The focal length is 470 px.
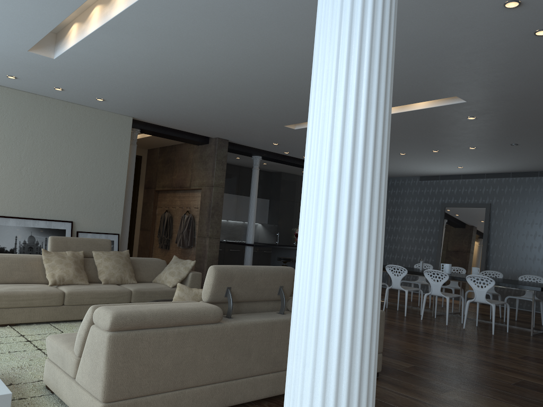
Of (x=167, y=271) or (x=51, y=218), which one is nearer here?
(x=167, y=271)

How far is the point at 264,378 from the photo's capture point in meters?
3.26

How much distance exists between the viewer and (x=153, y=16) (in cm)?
410

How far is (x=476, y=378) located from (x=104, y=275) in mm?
4359

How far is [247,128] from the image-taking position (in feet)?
27.0

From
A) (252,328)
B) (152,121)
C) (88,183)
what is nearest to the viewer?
(252,328)

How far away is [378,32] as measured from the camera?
2.98 ft

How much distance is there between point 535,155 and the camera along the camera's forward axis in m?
8.56

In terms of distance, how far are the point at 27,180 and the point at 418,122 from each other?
5847 mm

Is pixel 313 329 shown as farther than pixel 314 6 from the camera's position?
No

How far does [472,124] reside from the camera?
22.3 feet

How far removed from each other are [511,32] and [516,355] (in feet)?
12.1

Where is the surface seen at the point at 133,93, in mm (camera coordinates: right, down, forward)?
(-1931, -1545, 6573)

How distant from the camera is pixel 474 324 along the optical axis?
25.0 feet

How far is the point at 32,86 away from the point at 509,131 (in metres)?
6.96

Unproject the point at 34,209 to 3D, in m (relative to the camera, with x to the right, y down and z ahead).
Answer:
(-3.55, 0.09, 7.04)

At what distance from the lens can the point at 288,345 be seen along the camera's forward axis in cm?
341

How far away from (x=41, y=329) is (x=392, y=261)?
31.4ft

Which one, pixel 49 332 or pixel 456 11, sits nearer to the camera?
pixel 456 11

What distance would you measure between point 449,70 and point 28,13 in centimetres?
406

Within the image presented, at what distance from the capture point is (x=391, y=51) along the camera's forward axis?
0.93 metres

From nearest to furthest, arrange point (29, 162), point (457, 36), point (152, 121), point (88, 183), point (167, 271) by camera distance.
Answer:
point (457, 36), point (167, 271), point (29, 162), point (88, 183), point (152, 121)

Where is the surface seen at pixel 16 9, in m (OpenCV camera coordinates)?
(-2.28, -1.73, 4.19)
